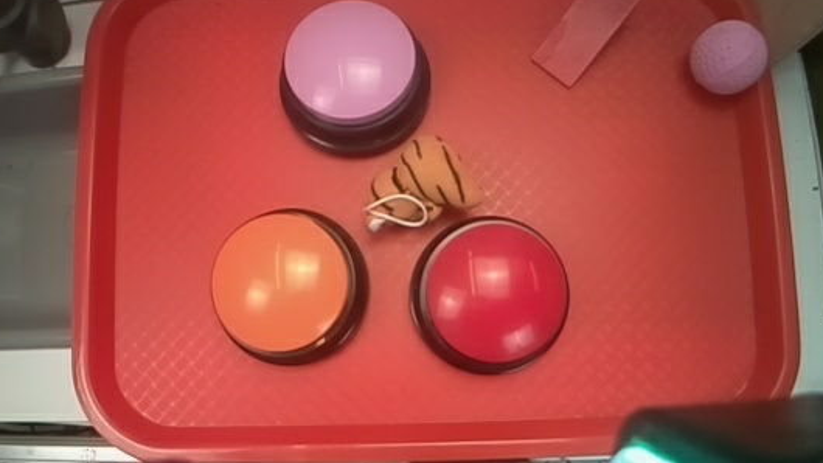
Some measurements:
Confirm or deny: the dimpled ball is wider than 5.5 cm. Answer yes or no.

no

In the real world, how wide is the glossy orange domed button at <283, 283>, in cm? Use a full sentence.

Width-wise, the glossy orange domed button at <283, 283> comes in at 7.9 cm.

i need the depth for the dimpled ball
[cm] Use a full sentence.

The dimpled ball is at a depth of 27.5 cm.

Set the gripper width for the red button at <493, 289>: how wide is it, in cm? Use a full sentence.

For the red button at <493, 289>, the width is 8.4 cm.

So how far away from us is the tray in this picture, in cm? Use a full sentence.

The tray sits 29.7 cm from the camera.

